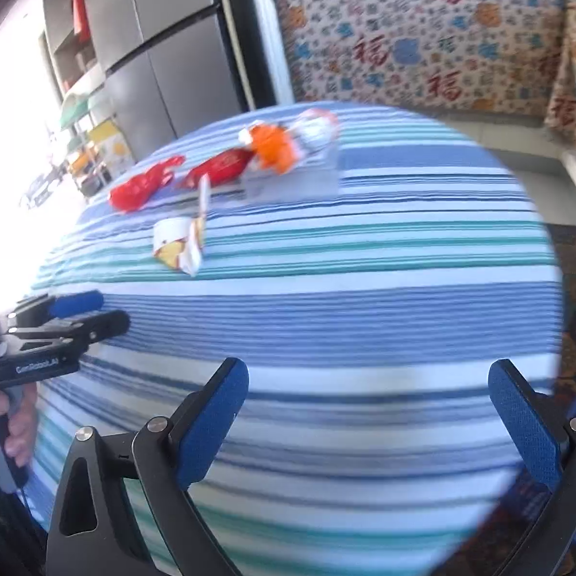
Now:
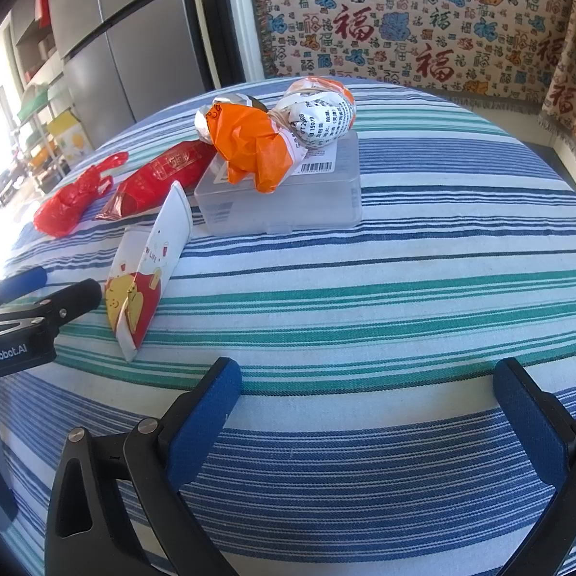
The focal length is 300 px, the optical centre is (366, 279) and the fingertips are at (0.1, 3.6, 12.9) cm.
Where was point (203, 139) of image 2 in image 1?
[244, 148]
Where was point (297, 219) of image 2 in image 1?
[303, 194]
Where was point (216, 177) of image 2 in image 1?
[254, 170]
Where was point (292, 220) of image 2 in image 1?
[300, 195]
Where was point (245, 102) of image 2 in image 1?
[274, 123]
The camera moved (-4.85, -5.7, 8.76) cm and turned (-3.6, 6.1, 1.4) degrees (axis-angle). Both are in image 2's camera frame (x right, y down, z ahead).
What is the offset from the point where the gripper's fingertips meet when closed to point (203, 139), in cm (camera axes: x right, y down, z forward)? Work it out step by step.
Match in image 1: (244, 148)
Lens distortion: too large to triangulate
Depth by eye ≈ 15.8 cm
Right of the camera ≈ -10.6 cm
Down from the camera ≈ -9.1 cm
From the fingertips = (right, down, depth) - fingertips = (-10.6, -9.1, 15.8) - (0.1, 3.6, 12.9) = (-10.7, -12.7, 2.9) cm
Between the fingers? no
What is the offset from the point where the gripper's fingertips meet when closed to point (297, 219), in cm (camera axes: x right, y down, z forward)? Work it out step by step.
Match in image 1: (303, 194)
Lens distortion: too large to triangulate
Depth by eye ≈ 14.5 cm
Right of the camera = (x - centre x) × depth / focal length = (297 - 366) × 14.5 / 300 = -3.3 cm
Down from the camera = (y - centre y) × depth / focal length = (219 - 279) × 14.5 / 300 = -2.9 cm
From the fingertips = (right, down, depth) - fingertips = (-3.3, -2.9, 14.5) - (0.1, 3.6, 12.9) = (-3.4, -6.5, 1.6) cm
Between the fingers? no
